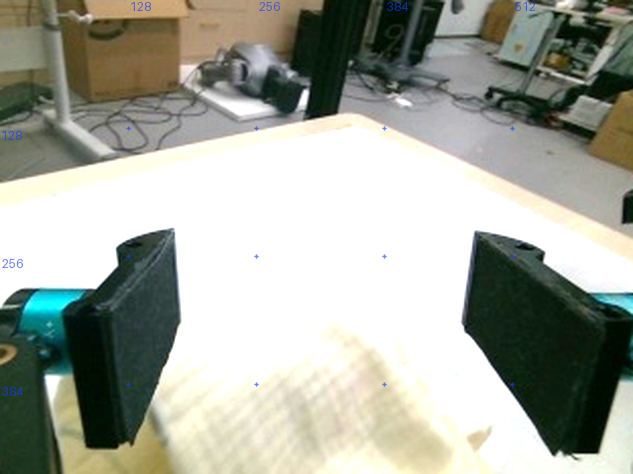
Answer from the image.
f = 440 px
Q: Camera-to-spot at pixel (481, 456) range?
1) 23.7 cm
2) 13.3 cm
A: 1
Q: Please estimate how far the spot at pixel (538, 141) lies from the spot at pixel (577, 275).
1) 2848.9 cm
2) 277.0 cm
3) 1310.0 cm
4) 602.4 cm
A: 2
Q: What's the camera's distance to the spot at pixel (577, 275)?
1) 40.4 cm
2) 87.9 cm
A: 1
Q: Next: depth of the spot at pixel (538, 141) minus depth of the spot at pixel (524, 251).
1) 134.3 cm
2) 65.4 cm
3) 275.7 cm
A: 3
